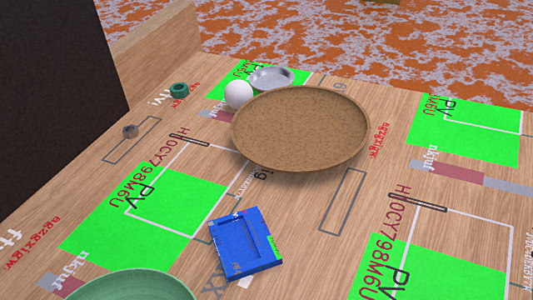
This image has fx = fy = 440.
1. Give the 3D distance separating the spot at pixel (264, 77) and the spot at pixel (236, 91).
10 cm
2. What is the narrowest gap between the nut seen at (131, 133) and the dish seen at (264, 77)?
18 cm
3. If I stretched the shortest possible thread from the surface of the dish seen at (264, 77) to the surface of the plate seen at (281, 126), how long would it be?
1 cm
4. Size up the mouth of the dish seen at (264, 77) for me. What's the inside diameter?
7 cm
